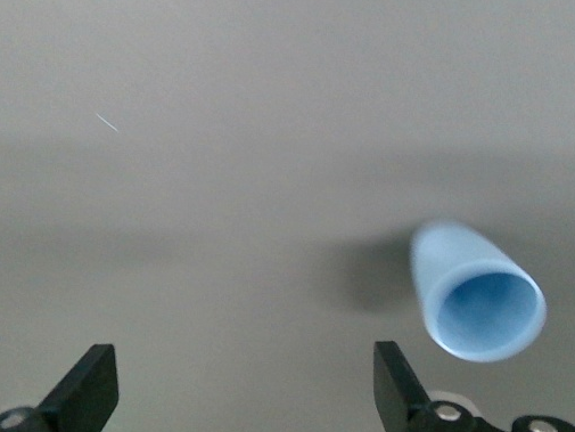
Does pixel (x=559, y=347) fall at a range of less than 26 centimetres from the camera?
no
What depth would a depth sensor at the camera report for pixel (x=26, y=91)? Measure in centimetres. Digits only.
36.9
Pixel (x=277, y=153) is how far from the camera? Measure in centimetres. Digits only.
38.2
